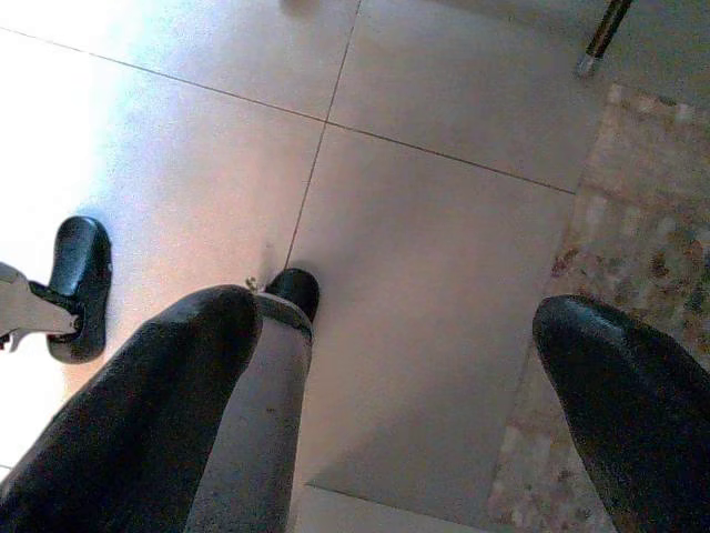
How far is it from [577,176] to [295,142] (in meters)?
0.37

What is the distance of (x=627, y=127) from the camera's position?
58.4cm

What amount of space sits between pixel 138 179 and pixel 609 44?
2.036 feet

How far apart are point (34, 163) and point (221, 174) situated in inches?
9.01

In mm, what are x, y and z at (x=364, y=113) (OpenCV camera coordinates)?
(11, -189, 570)

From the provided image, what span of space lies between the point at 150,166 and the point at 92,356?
0.26m

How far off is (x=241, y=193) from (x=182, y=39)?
0.20 metres

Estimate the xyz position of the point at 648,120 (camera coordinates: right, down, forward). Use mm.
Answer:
(382, -186, 584)

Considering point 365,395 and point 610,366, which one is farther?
point 365,395

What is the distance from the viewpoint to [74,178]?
557 millimetres

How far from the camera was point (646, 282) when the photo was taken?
606 millimetres

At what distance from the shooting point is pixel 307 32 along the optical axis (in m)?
0.56

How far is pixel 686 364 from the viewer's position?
68 millimetres

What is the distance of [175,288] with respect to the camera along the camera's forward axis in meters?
0.57

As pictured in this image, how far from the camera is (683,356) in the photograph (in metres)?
0.07

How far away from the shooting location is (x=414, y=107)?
0.57 metres

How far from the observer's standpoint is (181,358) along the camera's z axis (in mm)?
69

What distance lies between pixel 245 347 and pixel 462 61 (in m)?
0.56

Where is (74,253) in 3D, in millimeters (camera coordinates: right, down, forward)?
(-348, -12, 553)

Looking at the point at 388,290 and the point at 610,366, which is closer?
the point at 610,366

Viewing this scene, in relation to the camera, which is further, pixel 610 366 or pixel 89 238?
pixel 89 238
